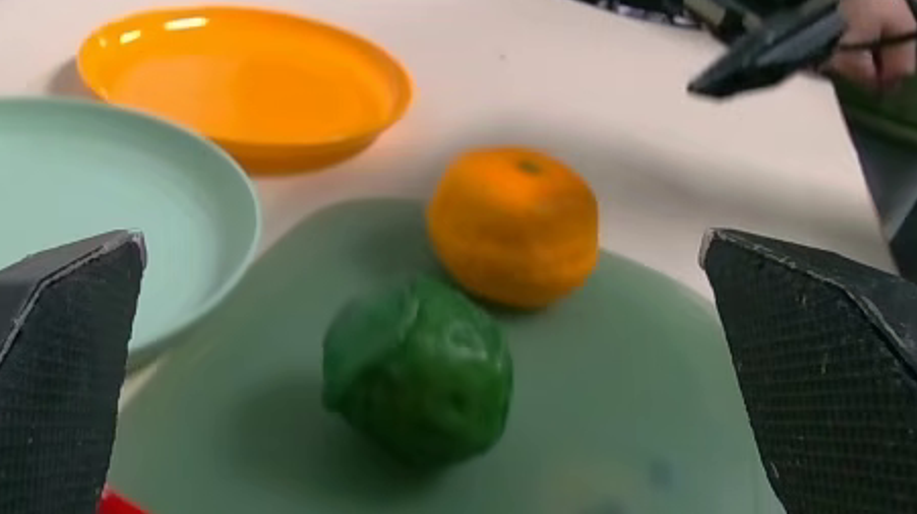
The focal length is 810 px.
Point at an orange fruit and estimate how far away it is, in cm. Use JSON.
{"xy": [511, 214], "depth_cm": 30.9}
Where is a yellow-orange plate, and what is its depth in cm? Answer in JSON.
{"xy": [291, 92], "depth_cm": 49.5}
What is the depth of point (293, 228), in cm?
35.0
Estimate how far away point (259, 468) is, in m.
0.238
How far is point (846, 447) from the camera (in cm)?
7.3
